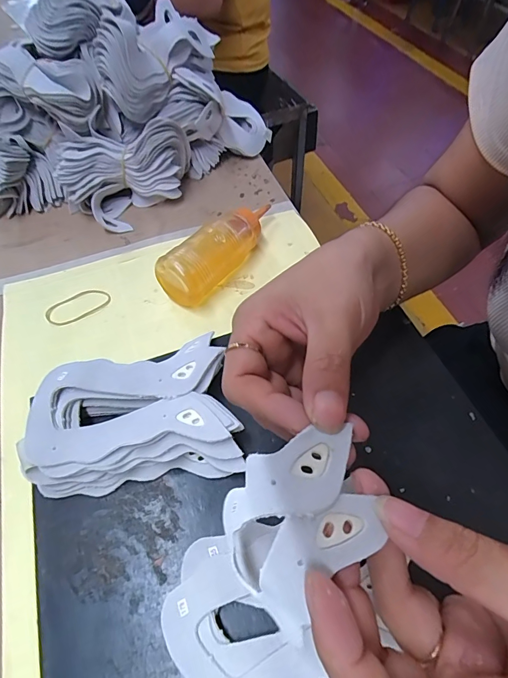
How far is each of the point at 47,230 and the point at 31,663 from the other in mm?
387

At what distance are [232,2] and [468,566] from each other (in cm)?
106.3

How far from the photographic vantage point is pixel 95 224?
1.423 feet

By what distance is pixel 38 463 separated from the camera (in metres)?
0.242

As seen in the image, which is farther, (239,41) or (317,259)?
(239,41)

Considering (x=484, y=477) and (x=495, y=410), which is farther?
(x=495, y=410)

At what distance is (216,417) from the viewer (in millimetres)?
252

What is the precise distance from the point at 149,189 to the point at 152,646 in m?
0.404

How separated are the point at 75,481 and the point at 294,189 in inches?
47.28

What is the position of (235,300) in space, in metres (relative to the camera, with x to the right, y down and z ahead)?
(-0.017, -0.037, 0.375)

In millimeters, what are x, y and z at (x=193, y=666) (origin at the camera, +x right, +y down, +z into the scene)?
(-31, 169, 204)

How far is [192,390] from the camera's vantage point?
0.871 ft

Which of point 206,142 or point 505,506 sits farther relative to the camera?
point 206,142

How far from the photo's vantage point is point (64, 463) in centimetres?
24.3

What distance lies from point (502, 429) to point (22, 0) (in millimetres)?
1306

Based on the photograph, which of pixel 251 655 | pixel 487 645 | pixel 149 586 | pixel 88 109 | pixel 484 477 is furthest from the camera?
pixel 88 109

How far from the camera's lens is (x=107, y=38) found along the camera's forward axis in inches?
14.56

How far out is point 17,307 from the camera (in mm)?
375

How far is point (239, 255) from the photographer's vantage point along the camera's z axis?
38.1 centimetres

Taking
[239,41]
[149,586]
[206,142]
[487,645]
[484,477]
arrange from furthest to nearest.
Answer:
[239,41] → [206,142] → [484,477] → [149,586] → [487,645]

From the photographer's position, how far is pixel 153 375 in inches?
10.79

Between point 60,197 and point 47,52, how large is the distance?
0.142 metres

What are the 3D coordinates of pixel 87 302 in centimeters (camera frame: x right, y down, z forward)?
(-15.8, -3.5, 37.5)
